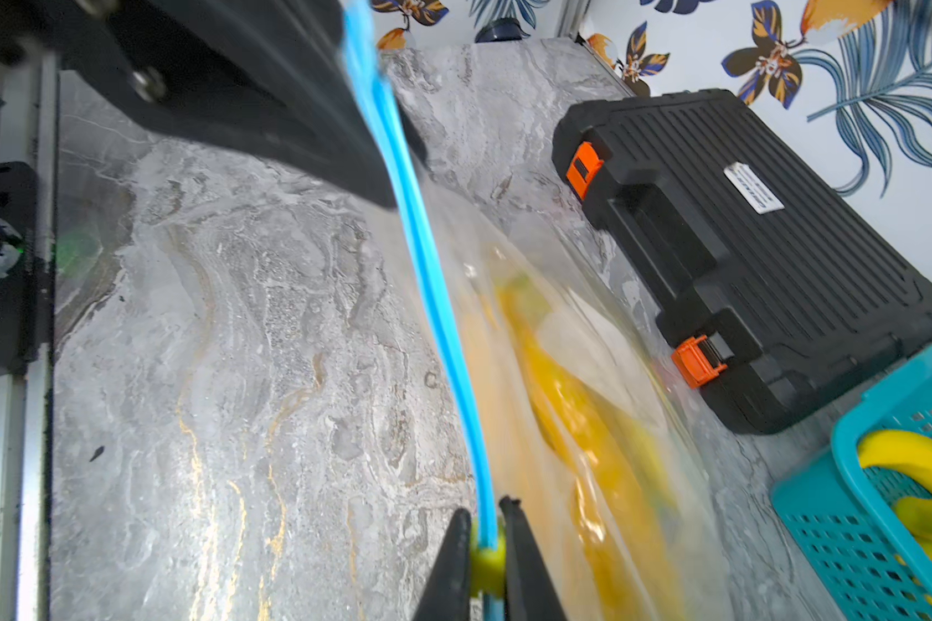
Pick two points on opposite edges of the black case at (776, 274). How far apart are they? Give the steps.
Actual size ≈ 35.2 cm
Edge pixels: (661, 97), (850, 387)
Size in the image = √((850 − 661)² + (387 − 97)²) = 346 px
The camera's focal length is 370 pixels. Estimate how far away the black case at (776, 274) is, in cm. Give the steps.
Distance from the camera = focal length × actual size / size in the image = 370 × 35.2 / 346 = 37.6 cm
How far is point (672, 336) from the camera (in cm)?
36.1
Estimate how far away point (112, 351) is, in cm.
27.7
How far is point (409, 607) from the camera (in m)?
0.240
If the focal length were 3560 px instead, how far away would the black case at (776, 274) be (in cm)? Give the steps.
Distance from the camera = focal length × actual size / size in the image = 3560 × 35.2 / 346 = 362.2 cm
